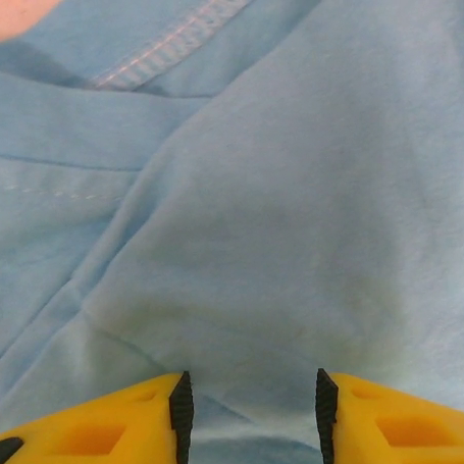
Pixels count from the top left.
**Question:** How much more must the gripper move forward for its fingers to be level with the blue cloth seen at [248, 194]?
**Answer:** 2.2 cm

